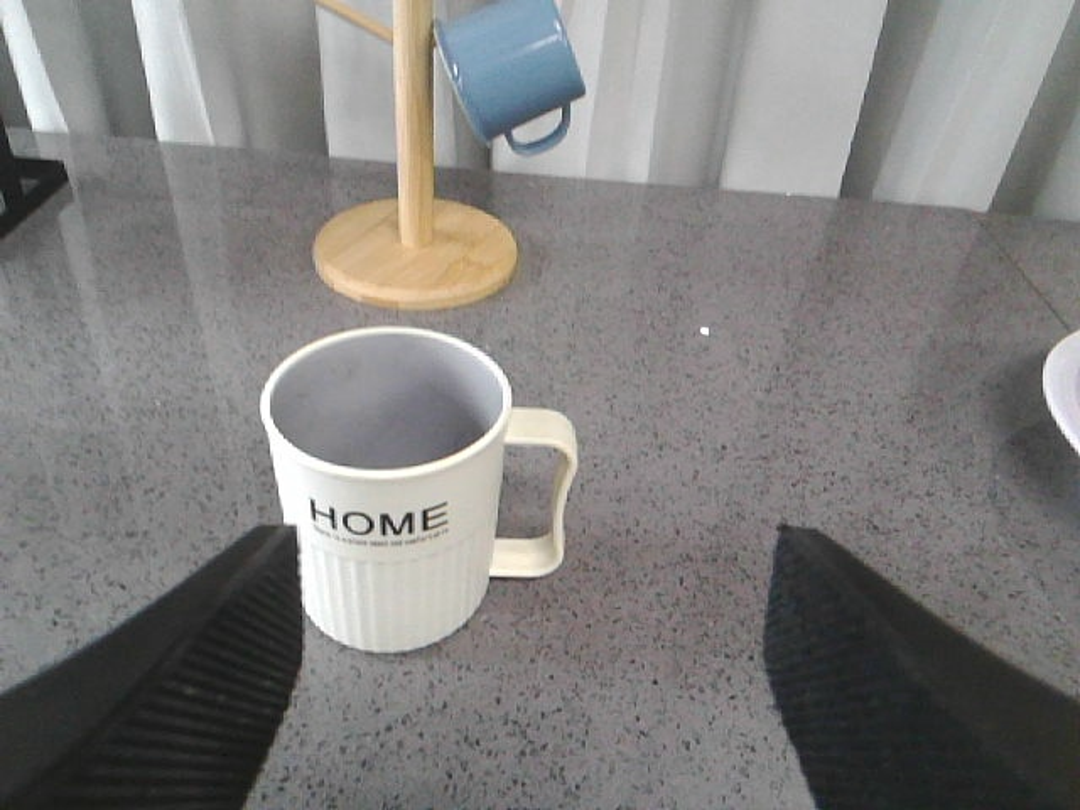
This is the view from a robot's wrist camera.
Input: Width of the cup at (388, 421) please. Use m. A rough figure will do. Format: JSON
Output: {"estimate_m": 0.10}
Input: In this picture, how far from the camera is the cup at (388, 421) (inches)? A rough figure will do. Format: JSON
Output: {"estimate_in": 13}
